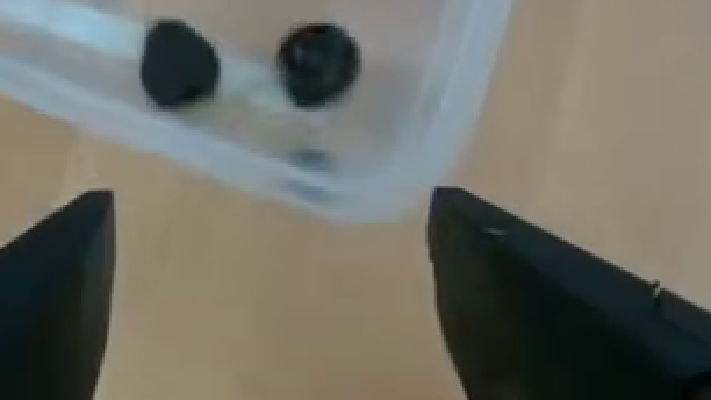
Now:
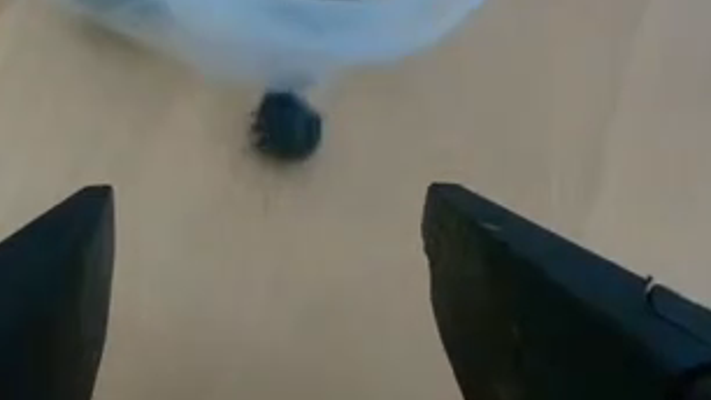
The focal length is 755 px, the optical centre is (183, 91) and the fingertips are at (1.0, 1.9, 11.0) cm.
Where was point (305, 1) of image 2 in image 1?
[316, 183]
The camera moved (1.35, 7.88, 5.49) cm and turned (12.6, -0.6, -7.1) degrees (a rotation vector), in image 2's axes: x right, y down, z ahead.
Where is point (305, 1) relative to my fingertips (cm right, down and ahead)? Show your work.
Same point in image 1: (316, 183)
Lens distortion: small
With the camera's turn undone = (316, 183) rotated by (-12.6, 0.6, 7.1) degrees = (308, 377)
Disparity in y = 377 - 1 = 376 px
Pixels from centre = 377 - 91 = 286 px
Depth = (focal length * move down - pixels from centre * move ahead) / disparity = (755 * 7.88 - 286 * 5.49) / 376 = (5949.4 - 1570.14) / 376 = 4379.26 / 376 = 11.6 cm
Right of the camera = (x - centre x) * depth / focal length = (305 - 183) * 11.6 / 755 = 1.9 cm
Down from the camera = (y - centre y) * depth / focal length = (1 - 91) * 11.6 / 755 = -1.4 cm
From the fingertips = (right, down, depth) - fingertips = (1.9, -1.4, 11.6) - (1.0, 1.9, 11.0) = (0.9, -3.3, 0.6) cm
If I closed now, would that point be between the fingertips? no
